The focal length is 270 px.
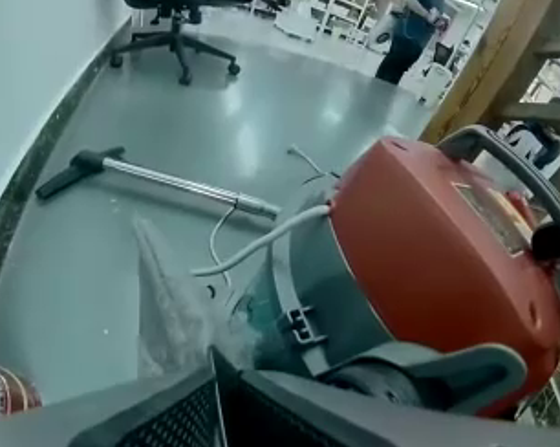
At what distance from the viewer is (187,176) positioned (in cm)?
76.7

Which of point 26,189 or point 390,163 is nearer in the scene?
point 390,163

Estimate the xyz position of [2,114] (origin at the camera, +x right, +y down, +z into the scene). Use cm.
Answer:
(-53.3, -23.3, 36.2)

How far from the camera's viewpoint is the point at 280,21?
4.477 metres

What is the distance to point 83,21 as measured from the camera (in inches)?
28.72

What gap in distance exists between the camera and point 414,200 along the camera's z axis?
0.479ft

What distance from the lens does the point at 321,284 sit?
19.3 cm

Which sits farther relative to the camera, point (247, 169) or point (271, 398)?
point (247, 169)

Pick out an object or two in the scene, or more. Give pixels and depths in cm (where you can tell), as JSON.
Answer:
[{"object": "crumpled plastic bag", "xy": [172, 310]}, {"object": "red vacuum cleaner", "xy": [445, 255], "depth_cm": 13.1}]

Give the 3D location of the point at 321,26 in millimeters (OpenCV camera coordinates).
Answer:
(911, -3782, 4826)

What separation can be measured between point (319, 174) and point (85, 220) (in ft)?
2.557

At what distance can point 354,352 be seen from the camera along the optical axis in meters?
0.169

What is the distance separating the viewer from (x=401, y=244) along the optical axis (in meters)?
0.150

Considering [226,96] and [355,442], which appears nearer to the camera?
[355,442]

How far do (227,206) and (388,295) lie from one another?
60.2 cm

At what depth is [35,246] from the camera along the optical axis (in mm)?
438

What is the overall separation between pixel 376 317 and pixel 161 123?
0.984m

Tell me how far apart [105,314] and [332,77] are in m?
2.311
